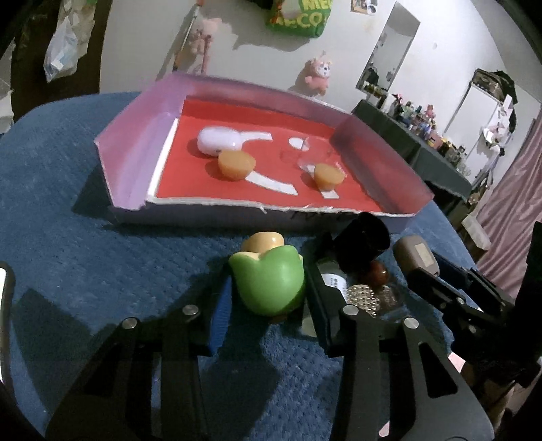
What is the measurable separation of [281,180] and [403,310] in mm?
187

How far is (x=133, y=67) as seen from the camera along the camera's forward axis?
2.797ft

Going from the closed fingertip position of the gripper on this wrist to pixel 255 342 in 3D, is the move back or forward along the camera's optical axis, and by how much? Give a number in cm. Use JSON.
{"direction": "back", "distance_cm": 2.1}

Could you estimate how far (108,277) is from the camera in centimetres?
10.2

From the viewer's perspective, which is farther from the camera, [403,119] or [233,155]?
[403,119]

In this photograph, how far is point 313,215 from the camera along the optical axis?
5.86 inches

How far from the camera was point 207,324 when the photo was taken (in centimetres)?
7.1

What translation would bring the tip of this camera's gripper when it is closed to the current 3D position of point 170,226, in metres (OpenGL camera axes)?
(-0.073, 0.027, -0.013)

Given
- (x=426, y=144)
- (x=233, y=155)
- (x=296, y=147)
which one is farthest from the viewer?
(x=426, y=144)

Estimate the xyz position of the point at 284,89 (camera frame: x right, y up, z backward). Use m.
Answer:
(0.104, 0.843, -1.205)

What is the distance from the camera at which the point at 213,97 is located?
26.7 cm

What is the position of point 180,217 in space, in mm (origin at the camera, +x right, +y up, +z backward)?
(-57, 0, -127)

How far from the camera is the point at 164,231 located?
140 millimetres

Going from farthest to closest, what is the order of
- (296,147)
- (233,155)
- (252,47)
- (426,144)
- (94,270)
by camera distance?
(426,144), (252,47), (296,147), (233,155), (94,270)

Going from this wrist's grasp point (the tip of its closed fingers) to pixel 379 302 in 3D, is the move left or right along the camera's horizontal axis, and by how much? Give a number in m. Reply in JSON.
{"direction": "right", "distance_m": 0.081}

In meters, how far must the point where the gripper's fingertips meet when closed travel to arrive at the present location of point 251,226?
0.039

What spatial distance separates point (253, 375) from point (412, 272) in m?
0.136

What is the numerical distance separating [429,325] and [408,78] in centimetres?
186.6

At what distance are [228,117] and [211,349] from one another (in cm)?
30.0

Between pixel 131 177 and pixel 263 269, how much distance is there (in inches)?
5.42

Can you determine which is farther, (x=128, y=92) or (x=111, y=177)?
(x=128, y=92)

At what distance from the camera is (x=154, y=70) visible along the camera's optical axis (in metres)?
0.922

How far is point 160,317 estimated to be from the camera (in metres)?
0.100

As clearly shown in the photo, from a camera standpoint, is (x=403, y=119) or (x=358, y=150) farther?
(x=403, y=119)

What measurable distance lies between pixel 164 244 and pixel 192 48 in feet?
4.022

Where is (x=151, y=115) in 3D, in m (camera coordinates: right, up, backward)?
(-0.135, 0.116, -0.193)

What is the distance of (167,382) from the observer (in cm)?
4.1
